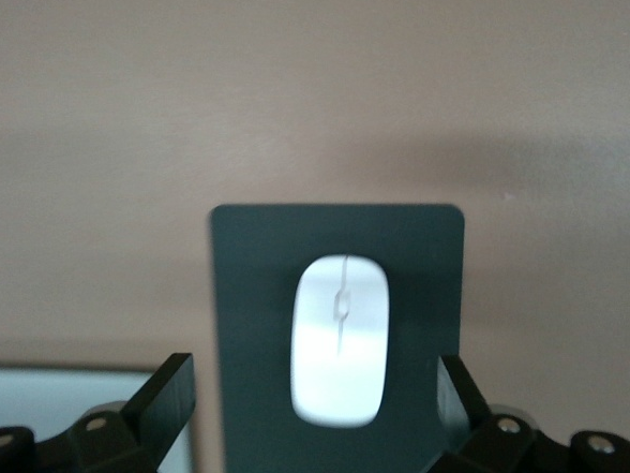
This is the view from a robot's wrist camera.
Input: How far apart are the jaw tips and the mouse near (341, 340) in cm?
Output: Approximately 9.6 cm.
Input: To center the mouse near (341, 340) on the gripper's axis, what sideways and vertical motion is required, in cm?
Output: 1.0 cm right / 2.1 cm down.
